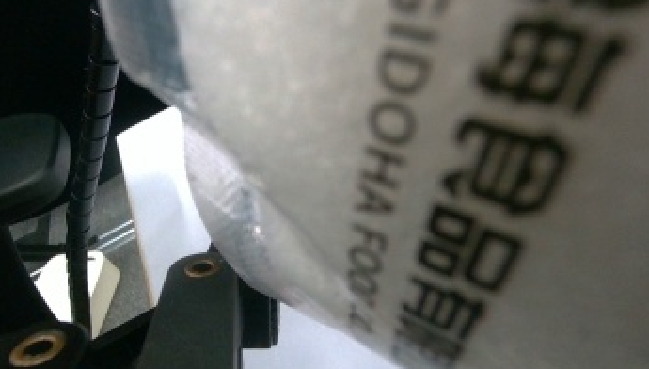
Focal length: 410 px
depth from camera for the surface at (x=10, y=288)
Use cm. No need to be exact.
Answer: It's 29 cm away.
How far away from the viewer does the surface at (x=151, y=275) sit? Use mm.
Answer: I'd say 259 mm.
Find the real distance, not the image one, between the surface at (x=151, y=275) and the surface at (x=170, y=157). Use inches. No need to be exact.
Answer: I get 4 in.
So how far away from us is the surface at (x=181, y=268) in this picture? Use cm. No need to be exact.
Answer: Maybe 9 cm.
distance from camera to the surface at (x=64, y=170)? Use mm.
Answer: Looks like 238 mm.
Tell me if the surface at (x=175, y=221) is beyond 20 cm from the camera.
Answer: yes
